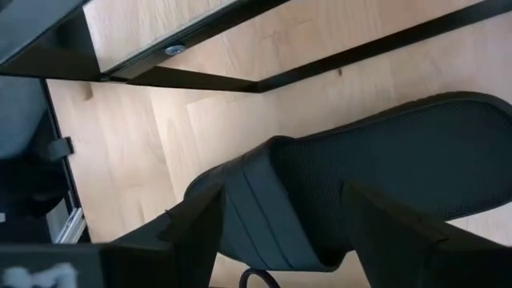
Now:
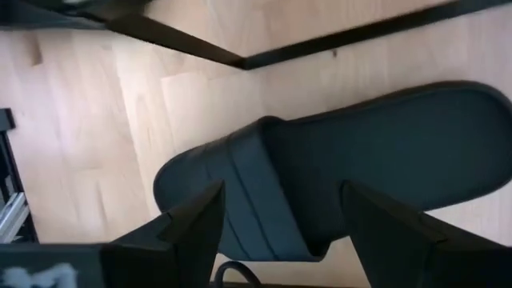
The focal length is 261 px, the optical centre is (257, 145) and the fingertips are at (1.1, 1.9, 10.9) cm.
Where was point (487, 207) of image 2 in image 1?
[509, 220]
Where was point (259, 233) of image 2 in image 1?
[274, 244]
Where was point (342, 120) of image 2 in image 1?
[347, 136]
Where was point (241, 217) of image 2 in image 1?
[257, 230]
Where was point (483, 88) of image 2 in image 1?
[486, 98]
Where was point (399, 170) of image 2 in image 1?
[408, 182]
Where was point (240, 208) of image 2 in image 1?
[256, 221]
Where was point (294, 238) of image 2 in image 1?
[305, 249]
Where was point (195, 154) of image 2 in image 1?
[216, 171]
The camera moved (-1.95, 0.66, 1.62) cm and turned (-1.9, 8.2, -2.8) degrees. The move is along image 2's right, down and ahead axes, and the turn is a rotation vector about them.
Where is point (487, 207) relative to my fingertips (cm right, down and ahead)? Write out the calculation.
In image 1: (509, 220)
Lens distortion: small
Without the rotation = (509, 220) rotated by (1.9, -8.2, 2.8) degrees = (440, 213)
Parallax in x = 440 - 487 = -47 px
Pixels from centre = 440 - 257 = 183 px
Depth = (focal length * move right - pixels from centre * move ahead) / parallax = (261 * (-1.95) - 183 * 1.62) / (-47) = (-508.95 - 296.46) / (-47) = -805.41 / (-47) = 17.1 cm
Right of the camera: about 15.3 cm
Down from the camera: about 4.2 cm
From the fingertips = (right, down, depth) - fingertips = (15.3, 4.2, 17.1) - (1.1, 1.9, 10.9) = (14.2, 2.3, 6.2) cm
Between the fingers? no
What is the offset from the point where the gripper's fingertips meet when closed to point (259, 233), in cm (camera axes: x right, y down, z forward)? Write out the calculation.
In image 1: (274, 244)
Lens distortion: small
Without the rotation = (274, 244) rotated by (1.9, -8.2, 2.8) degrees = (232, 234)
Parallax in x = 232 - 259 = -27 px
Pixels from centre = 232 - 257 = -25 px
Depth = (focal length * move right - pixels from centre * move ahead) / parallax = (261 * (-1.95) - (-25) * 1.62) / (-27) = (-508.95 - (-40.5)) / (-27) = -468.45 / (-27) = 17.3 cm
Right of the camera = (x - centre x) * depth / focal length = (259 - 257) * 17.3 / 261 = 0.1 cm
Down from the camera = (y - centre y) * depth / focal length = (233 - 145) * 17.3 / 261 = 5.8 cm
From the fingertips = (right, down, depth) - fingertips = (0.1, 5.8, 17.3) - (1.1, 1.9, 10.9) = (-1.0, 3.9, 6.4) cm
Between the fingers? no
